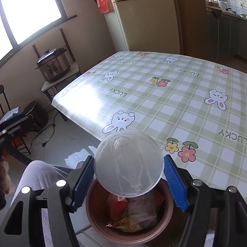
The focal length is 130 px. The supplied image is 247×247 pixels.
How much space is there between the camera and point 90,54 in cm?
128.5

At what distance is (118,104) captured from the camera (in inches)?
16.74

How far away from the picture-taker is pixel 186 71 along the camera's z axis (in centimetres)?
46.1

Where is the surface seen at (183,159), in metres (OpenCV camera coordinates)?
(0.128, 0.077, 0.249)

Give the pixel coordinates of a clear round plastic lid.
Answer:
(129, 163)

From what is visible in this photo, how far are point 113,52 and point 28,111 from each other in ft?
3.988

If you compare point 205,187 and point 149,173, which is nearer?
point 205,187

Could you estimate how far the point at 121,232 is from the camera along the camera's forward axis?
0.316 m

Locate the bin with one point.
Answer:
[129, 238]

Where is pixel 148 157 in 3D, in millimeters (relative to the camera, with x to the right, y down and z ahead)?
(24, 32, 118)

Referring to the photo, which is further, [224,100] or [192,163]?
[224,100]

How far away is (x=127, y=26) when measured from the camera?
688 mm

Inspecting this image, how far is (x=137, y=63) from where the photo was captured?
0.615 metres

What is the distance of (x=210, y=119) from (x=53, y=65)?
1.097 m

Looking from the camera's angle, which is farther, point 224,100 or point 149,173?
point 224,100

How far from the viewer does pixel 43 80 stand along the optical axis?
123.7cm

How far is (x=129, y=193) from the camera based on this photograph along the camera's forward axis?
105 mm

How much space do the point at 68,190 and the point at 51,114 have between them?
1659 millimetres

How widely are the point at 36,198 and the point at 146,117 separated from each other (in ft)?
1.076
